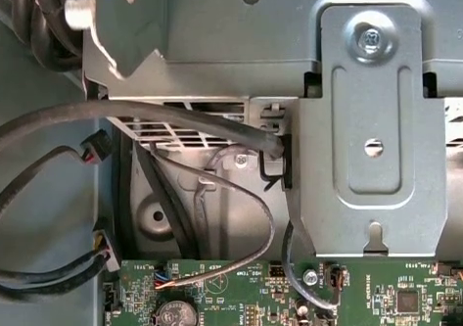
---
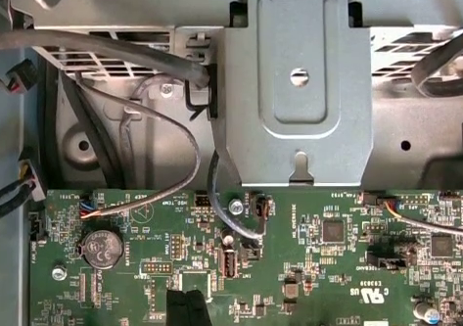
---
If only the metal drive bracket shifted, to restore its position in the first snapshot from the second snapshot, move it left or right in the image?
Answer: Right
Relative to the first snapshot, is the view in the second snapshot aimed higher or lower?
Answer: Lower
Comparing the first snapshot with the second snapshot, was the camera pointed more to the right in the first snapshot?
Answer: No
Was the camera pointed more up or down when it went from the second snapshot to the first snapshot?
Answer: Up
